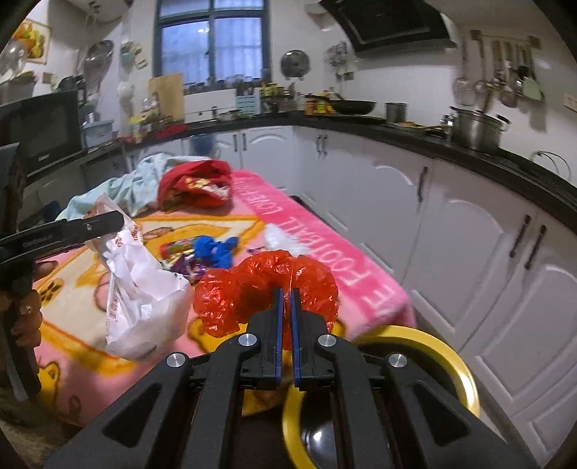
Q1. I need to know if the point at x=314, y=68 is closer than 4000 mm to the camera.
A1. Yes

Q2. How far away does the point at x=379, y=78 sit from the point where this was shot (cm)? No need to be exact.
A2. 129 cm

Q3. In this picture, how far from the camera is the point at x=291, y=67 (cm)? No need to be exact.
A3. 179 cm

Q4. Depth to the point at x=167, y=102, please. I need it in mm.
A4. 1550 mm

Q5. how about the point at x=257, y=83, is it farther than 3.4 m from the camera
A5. No

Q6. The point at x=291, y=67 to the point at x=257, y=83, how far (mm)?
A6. 378 mm

